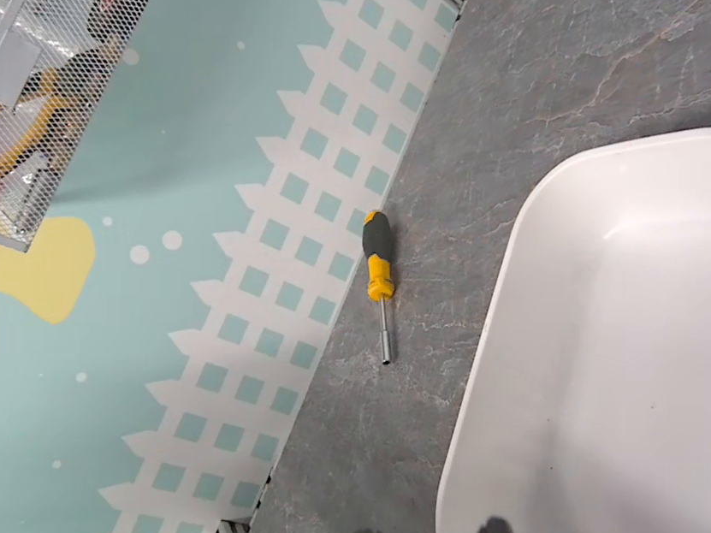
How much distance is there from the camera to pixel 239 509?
77.7 centimetres

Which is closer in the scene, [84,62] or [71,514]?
[84,62]

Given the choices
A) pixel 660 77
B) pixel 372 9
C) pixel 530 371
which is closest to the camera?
pixel 530 371

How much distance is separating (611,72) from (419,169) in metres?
0.260

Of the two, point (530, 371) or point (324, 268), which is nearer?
point (530, 371)

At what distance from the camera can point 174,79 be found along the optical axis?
2.211 feet

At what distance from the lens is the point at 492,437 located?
1.140ft

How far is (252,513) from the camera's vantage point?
0.786 metres

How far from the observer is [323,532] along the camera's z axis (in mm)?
557

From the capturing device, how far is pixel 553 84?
0.497 meters

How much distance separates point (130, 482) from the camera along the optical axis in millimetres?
718

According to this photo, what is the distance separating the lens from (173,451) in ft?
2.405

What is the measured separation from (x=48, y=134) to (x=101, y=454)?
35.9 centimetres

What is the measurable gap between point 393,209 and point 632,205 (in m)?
0.363

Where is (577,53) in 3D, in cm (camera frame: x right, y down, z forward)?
(19.7, -17.5, 48.3)

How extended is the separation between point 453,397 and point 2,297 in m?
0.483

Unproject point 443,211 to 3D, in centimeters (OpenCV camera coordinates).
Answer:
(9.3, -5.3, 58.3)

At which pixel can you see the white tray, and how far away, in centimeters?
(678, 146), 28.2 centimeters
